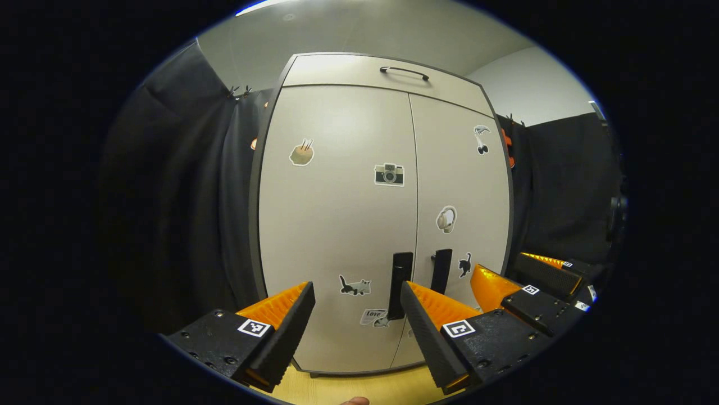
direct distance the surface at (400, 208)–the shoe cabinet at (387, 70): 34 cm.
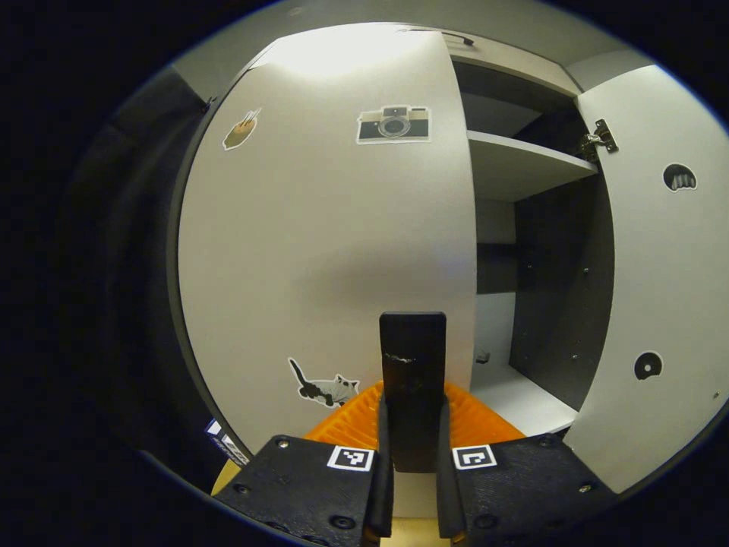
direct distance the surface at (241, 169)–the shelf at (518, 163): 26 cm.
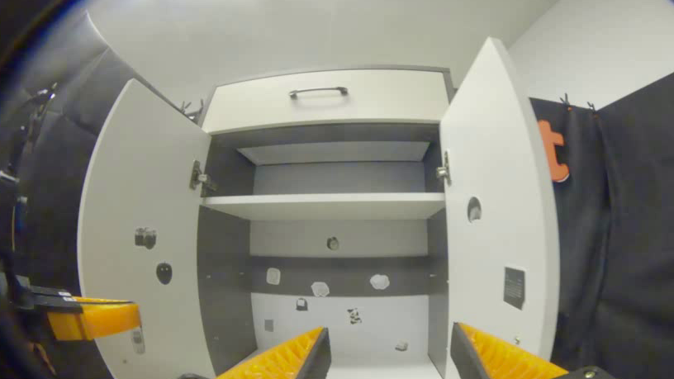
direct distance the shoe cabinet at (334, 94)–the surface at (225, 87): 24 cm.
